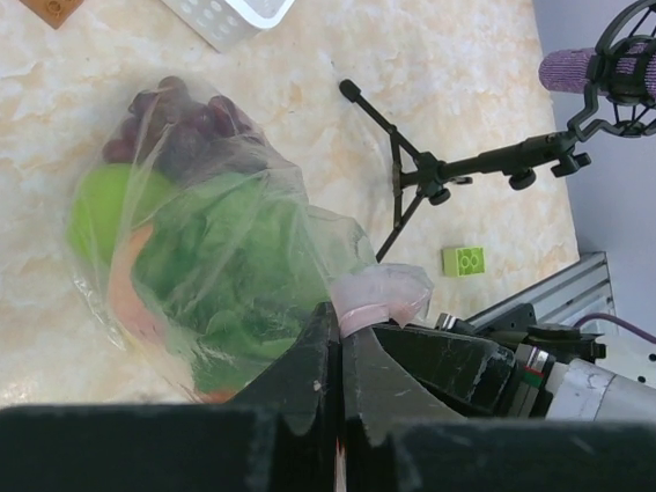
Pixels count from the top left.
camera range to the point at column 16, row 442 (centimetres):
3.3
camera range to the point at column 366, row 211 (centimetres):
51.0
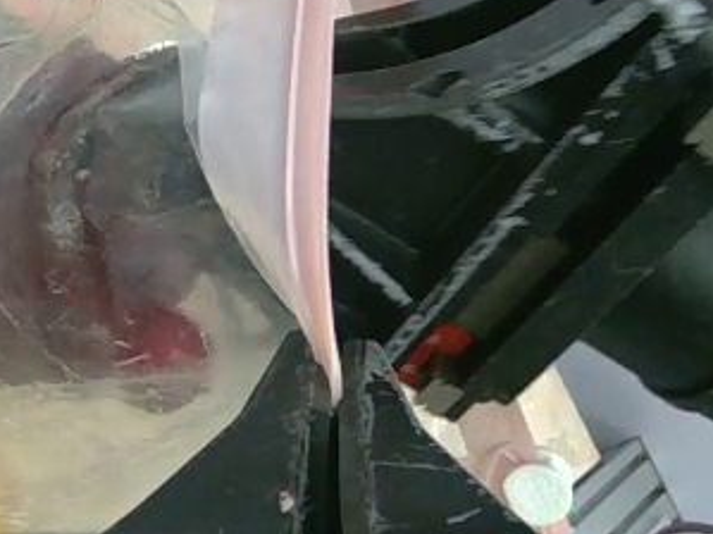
camera range to the point at column 602, row 268 (centimetres):
18.5
camera range to the point at column 535, row 94 (centimetres):
17.6
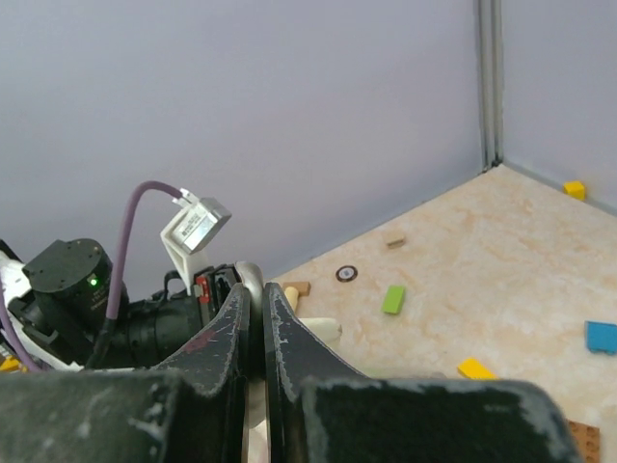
camera range to the point at column 47, row 283 (centimetres):
28.0
camera range to the point at column 256, row 177 (centimetres):
75.8
